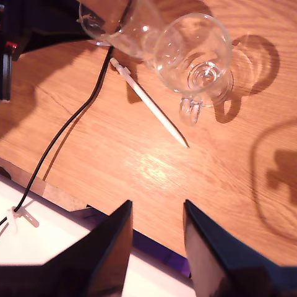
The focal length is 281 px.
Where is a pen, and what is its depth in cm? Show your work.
Location: (149, 102)
Endpoints: (112, 57), (187, 147)
Size in the image = √((187 − 112)² + (147 − 57)²) = 117 px
Actual size ≈ 15.1 cm
Distance = focal length × actual size ÷ size in the image = 281 × 15.1 ÷ 117 = 36.3 cm
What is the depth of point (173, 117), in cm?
34.5
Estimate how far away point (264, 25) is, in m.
0.312
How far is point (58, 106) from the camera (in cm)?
39.4
